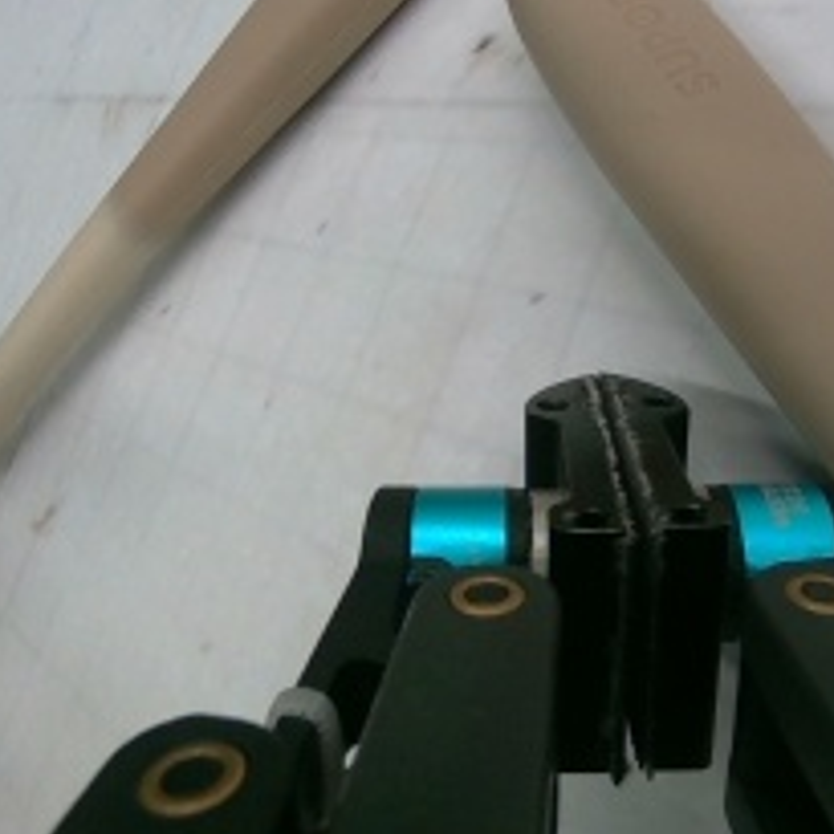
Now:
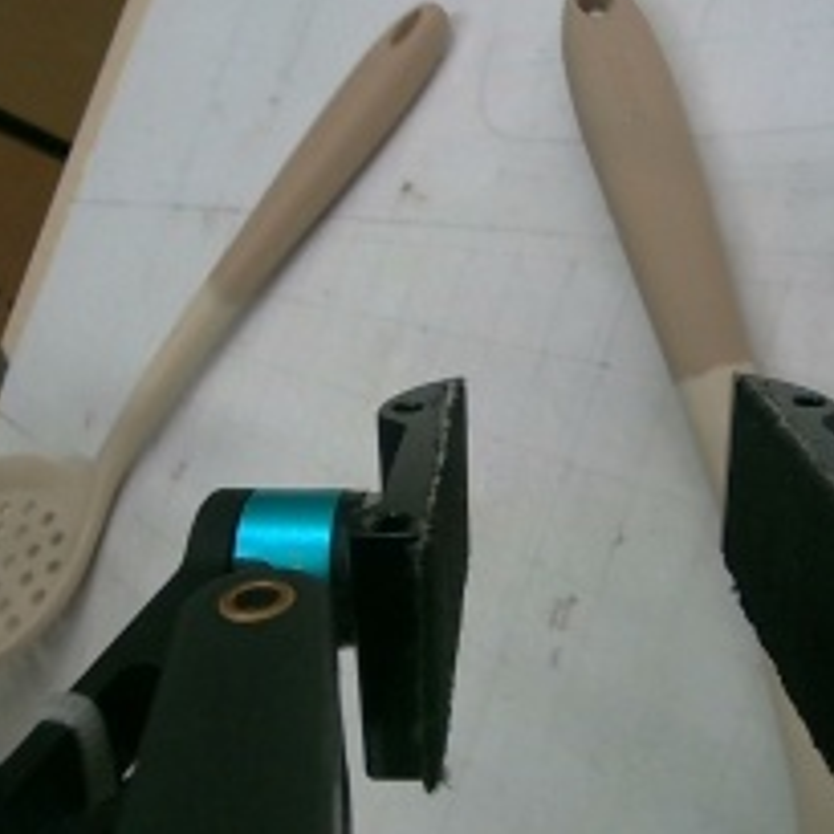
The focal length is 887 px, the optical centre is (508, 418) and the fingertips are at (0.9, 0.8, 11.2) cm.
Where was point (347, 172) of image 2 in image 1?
[365, 27]
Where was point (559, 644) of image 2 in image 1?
out of view
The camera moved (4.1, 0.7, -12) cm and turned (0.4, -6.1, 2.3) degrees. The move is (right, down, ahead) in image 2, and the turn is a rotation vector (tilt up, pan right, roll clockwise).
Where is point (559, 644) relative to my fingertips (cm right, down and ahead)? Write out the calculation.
Match in image 1: out of view, so can't triangulate
Depth by eye ≈ 19.1 cm
Right of the camera = (x - centre x) * depth / focal length = (559 - 508) * 19.1 / 887 = 1.1 cm
Down from the camera = (y - centre y) * depth / focal length = (644 - 418) * 19.1 / 887 = 4.9 cm
Offset = (right, down, depth) - fingertips = (1.1, 4.9, 19.1) - (0.9, 0.8, 11.2) = (0.2, 4.1, 7.9) cm
If I closed now, would that point be between the fingertips? no
